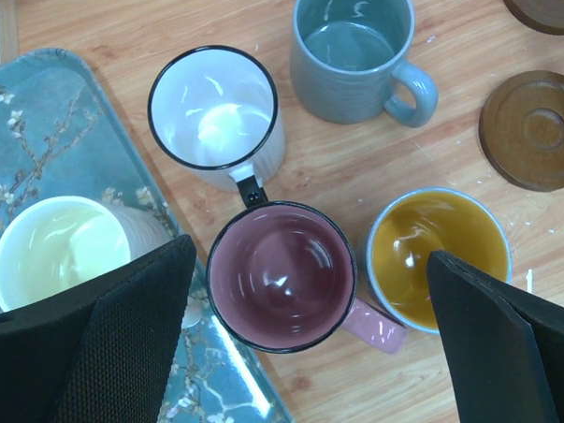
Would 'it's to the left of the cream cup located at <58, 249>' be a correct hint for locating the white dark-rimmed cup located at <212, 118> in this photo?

no

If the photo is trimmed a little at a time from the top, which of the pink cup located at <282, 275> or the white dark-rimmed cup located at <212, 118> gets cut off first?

the white dark-rimmed cup

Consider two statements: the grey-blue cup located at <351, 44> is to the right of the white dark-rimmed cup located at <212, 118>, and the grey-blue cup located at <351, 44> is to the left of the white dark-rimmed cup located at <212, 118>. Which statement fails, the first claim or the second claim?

the second claim

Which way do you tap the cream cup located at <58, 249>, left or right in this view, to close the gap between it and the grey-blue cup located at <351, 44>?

right

